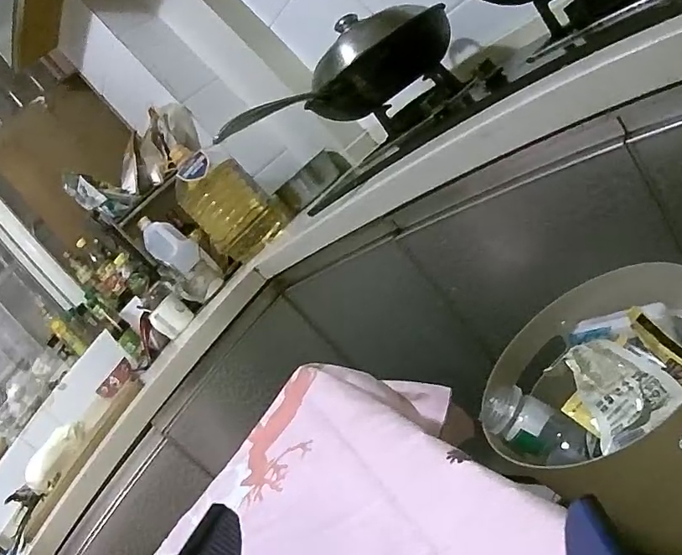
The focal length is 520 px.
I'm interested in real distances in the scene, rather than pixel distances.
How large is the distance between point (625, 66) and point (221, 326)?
811 millimetres

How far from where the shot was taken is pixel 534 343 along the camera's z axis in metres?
0.451

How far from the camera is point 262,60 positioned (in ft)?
4.156

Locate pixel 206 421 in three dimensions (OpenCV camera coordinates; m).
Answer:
(-0.256, 0.259, 0.916)

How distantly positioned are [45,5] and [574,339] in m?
1.615

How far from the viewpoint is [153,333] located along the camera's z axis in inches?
49.05

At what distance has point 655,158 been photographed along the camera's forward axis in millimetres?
421

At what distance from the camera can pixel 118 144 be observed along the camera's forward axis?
1557 mm

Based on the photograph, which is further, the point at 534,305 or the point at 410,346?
the point at 410,346

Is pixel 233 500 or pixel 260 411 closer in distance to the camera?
pixel 233 500

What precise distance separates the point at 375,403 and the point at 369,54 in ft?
1.821

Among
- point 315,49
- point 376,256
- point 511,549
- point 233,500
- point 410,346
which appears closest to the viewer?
point 511,549

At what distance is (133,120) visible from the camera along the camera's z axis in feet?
4.926

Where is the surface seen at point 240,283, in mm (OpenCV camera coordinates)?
(-197, 9, 1005)

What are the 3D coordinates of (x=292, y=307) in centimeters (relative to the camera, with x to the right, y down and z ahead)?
(-10.0, 6.0, 106.6)

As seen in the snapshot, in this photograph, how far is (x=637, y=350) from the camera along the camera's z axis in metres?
0.338

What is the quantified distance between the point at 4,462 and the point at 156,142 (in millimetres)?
959

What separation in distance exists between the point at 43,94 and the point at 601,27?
66.90 inches

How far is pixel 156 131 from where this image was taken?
54.16 inches

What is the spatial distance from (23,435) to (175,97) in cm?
98.2

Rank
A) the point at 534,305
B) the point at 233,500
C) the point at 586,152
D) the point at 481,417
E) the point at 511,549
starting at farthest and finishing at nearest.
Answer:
the point at 534,305
the point at 233,500
the point at 586,152
the point at 481,417
the point at 511,549

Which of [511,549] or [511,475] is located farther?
[511,475]

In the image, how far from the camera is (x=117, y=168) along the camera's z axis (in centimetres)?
152.0
